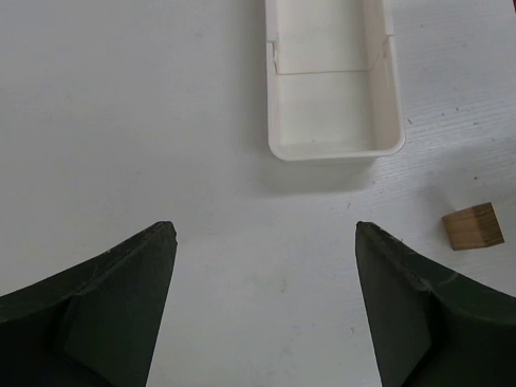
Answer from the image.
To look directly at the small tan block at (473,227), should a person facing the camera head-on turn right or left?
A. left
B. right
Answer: A
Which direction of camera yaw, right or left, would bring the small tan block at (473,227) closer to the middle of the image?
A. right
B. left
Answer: A
